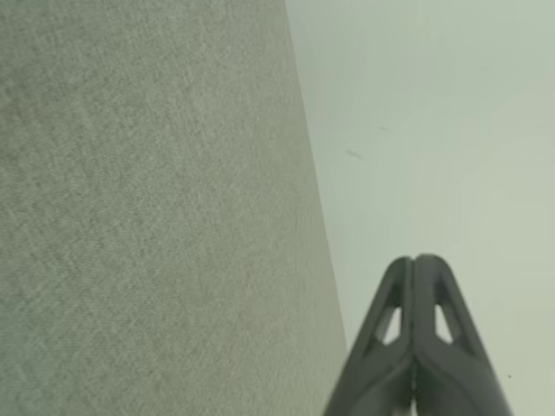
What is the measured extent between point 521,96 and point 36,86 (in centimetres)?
46.8

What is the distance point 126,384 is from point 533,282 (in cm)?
51.1

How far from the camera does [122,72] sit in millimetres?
226

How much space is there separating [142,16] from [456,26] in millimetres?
364

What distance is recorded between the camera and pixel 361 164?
2.001ft

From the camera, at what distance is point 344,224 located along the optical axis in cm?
65.5

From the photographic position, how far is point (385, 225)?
25.25 inches

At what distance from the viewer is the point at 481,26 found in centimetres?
50.5

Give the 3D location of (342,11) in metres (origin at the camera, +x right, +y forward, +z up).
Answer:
(0.064, 0.535, 0.187)

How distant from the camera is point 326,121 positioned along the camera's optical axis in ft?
1.955

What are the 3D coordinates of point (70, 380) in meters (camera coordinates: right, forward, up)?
(-0.067, 0.193, -0.057)

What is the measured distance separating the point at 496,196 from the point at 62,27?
0.492 m

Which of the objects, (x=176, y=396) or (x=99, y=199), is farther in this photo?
(x=176, y=396)

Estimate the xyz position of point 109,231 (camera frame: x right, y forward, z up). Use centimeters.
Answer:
(-5.8, 21.3, -0.9)

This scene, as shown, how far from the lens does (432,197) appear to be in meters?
0.604

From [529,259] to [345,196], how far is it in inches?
8.93

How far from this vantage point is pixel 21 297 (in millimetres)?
178

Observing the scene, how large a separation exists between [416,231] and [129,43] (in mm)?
463

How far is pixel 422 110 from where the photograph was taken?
56.1 centimetres
